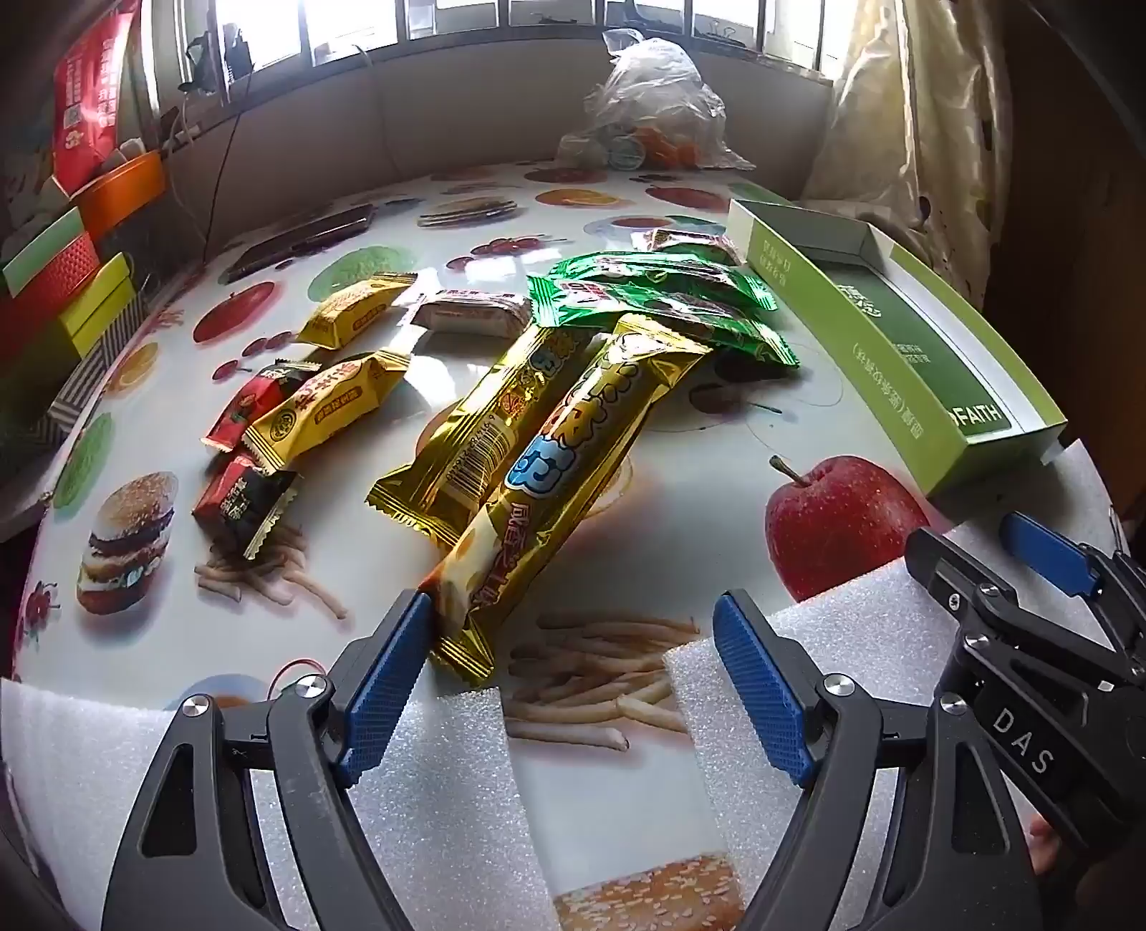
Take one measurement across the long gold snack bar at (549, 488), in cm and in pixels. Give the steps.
Physical span: about 2.4 cm
Edges: (513, 464), (585, 512)
Span in pixels = sqrt((585 - 513)^2 + (512 - 464)^2) = 87 px
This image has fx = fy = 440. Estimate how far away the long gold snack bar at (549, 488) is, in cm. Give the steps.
Depth = focal length * physical span / span in pixels = 440 * 2.4 / 87 = 12.1 cm
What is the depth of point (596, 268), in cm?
22.8
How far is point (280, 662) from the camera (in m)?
0.113
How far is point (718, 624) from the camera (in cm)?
11.1
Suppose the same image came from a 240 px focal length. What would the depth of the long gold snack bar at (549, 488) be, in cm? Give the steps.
Depth = focal length * physical span / span in pixels = 240 * 2.4 / 87 = 6.6 cm
